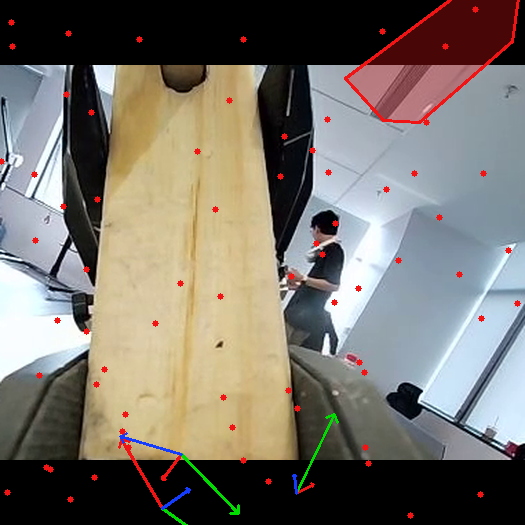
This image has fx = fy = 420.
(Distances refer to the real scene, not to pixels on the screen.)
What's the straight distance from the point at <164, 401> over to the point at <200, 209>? ~42 millimeters
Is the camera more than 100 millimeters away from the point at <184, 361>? no
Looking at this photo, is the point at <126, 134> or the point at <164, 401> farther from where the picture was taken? the point at <126, 134>
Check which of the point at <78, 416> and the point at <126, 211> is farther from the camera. the point at <126, 211>
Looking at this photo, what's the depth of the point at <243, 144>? ~103 millimeters
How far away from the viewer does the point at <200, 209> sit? ~91 millimeters
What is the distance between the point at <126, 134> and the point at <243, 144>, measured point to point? ~28 millimeters
